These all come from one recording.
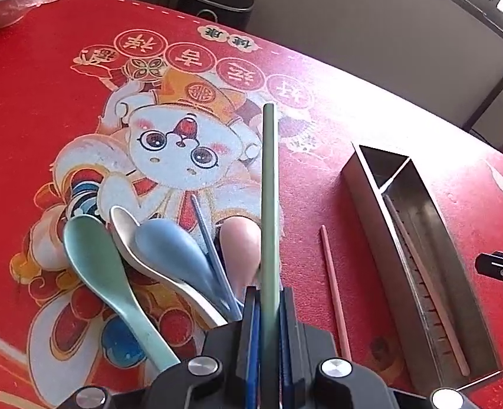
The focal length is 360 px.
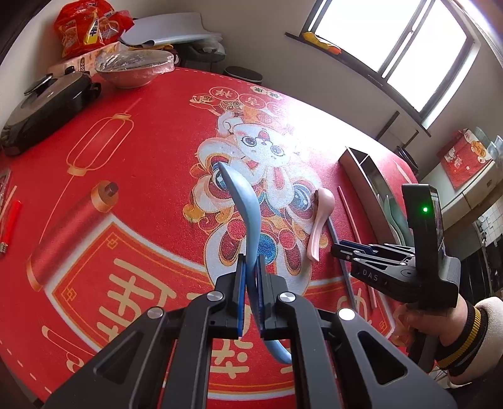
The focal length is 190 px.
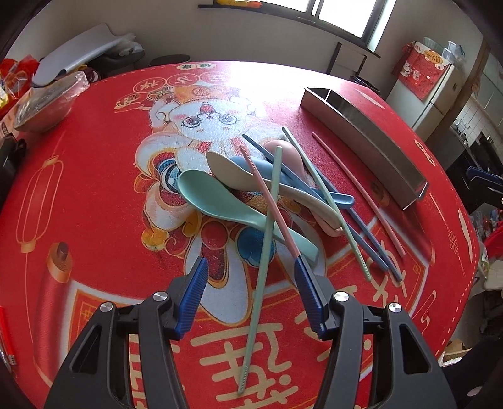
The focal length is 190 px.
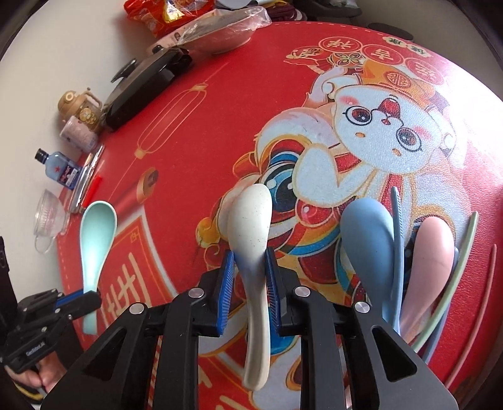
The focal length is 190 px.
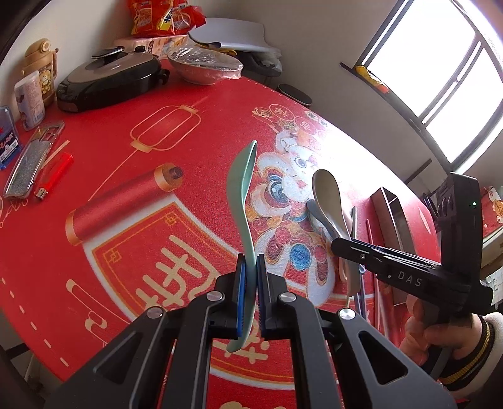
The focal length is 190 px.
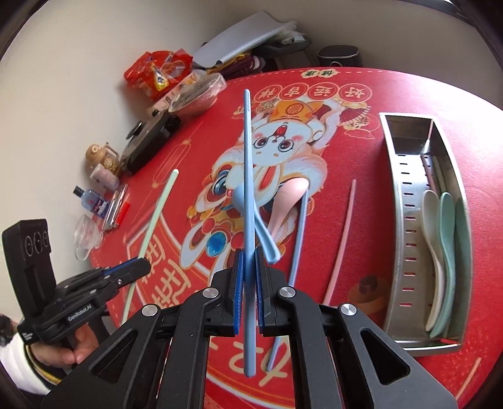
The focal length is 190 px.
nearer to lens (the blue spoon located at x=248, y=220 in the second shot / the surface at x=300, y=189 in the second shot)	blue spoon located at x=248, y=220 in the second shot
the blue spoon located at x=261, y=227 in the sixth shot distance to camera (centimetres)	23.6
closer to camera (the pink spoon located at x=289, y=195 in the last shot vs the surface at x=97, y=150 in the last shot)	pink spoon located at x=289, y=195 in the last shot
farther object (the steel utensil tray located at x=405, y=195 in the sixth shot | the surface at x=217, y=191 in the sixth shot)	surface at x=217, y=191 in the sixth shot
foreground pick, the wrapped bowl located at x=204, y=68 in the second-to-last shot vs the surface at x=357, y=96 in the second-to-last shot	wrapped bowl located at x=204, y=68 in the second-to-last shot
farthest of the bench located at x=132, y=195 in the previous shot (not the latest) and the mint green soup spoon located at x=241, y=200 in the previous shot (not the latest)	bench
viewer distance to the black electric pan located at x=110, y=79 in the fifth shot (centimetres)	23.0
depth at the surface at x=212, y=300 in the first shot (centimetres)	24.9
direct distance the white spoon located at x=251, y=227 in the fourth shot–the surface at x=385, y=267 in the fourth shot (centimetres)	8.2
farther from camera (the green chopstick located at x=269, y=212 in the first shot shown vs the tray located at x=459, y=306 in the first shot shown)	tray
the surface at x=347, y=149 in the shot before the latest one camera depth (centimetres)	49.6
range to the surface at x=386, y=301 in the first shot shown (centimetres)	31.3
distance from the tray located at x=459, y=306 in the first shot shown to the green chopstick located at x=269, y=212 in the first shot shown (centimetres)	29.4
